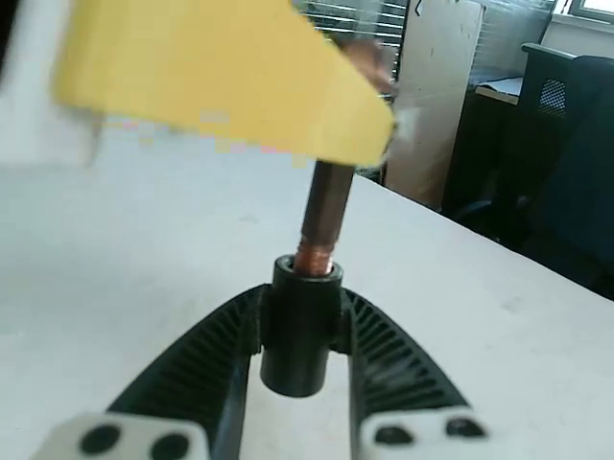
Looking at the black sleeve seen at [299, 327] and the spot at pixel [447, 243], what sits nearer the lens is the black sleeve seen at [299, 327].
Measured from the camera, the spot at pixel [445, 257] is 46cm away.
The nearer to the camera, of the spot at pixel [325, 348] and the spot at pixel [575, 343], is the spot at pixel [325, 348].
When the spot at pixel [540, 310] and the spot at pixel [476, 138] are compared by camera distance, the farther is the spot at pixel [476, 138].
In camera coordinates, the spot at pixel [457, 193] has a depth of 196cm.
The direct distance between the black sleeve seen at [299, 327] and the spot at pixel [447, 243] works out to 39cm.
